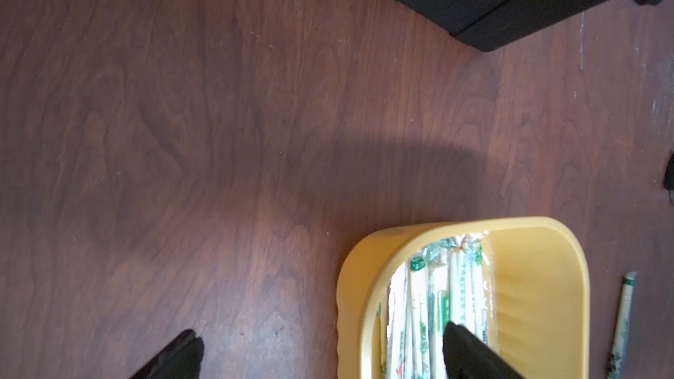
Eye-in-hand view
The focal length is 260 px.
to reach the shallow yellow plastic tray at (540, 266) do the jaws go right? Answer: Yes
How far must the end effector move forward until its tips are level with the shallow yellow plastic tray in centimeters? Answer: Approx. 7.9 centimeters.
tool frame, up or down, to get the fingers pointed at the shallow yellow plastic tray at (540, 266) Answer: Down.
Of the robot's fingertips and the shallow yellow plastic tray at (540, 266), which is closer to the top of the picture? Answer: The shallow yellow plastic tray at (540, 266).
